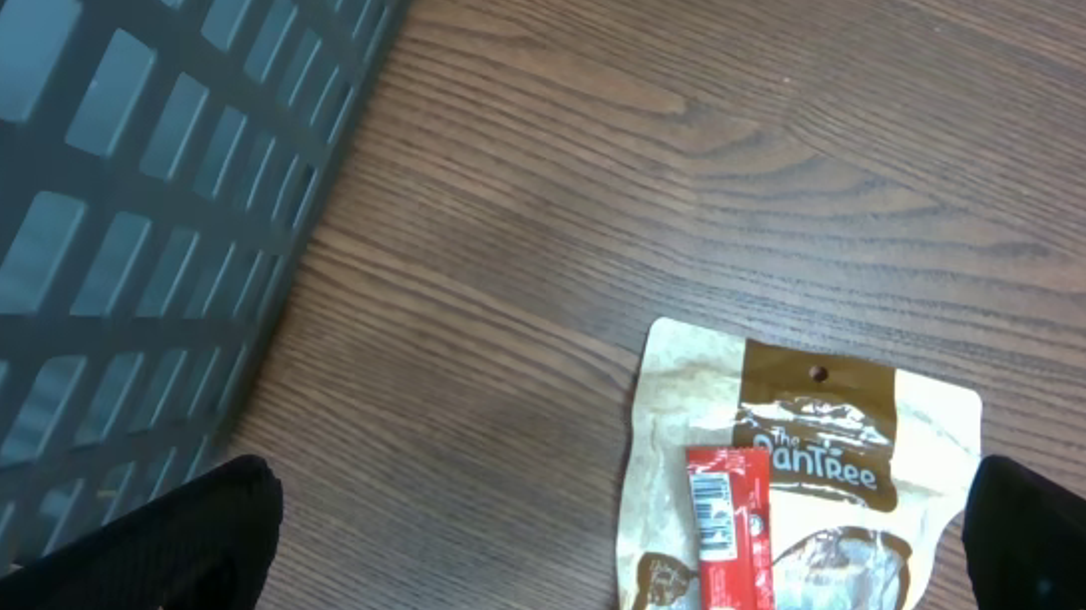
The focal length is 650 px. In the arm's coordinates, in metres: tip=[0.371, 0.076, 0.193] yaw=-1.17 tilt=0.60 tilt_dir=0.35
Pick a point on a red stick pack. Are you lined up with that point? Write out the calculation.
Red stick pack: at (726, 469)
Going straight down, the gripper lands at: (593, 404)
Gap right in the picture ≈ 0.054 m
Gap up in the picture ≈ -0.024 m
Picture right, in the arm's axes = (cos(yaw), sin(yaw)) = (cos(-1.17), sin(-1.17)) = (0.390, -0.921)
Picture up, in the arm's axes = (-sin(yaw), cos(yaw)) = (0.921, 0.390)
Move = gap right × picture right + gap up × picture up = 0.054 × (0.390, -0.921) + (-0.024) × (0.921, 0.390) = (-0.001, -0.059) m
New position = tip + move = (0.371, 0.076) + (-0.001, -0.059) = (0.370, 0.017) m
Length of the move = √((-0.001)² + (-0.059)²) = 0.059 m
Lined up (within 0.02 m)? 0.059 ≥ 0.02, so no
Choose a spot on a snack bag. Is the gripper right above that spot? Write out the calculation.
Snack bag: at (869, 431)
Going straight down, the gripper lands at: (593, 404)
Gap right in the picture ≈ 0.118 m
Gap up in the picture ≈ -0.010 m
Picture right, in the arm's axes = (cos(yaw), sin(yaw)) = (cos(-1.17), sin(-1.17)) = (0.390, -0.921)
Picture up, in the arm's axes = (-sin(yaw), cos(yaw)) = (0.921, 0.390)
Move = gap right × picture right + gap up × picture up = 0.118 × (0.390, -0.921) + (-0.010) × (0.921, 0.390) = (0.037, -0.113) m
New position = tip + move = (0.371, 0.076) + (0.037, -0.113) = (0.408, -0.037) m
Length of the move = √(0.037² + (-0.113)²) = 0.119 m
Lined up (within 0.02 m)? 0.119 ≥ 0.02, so no
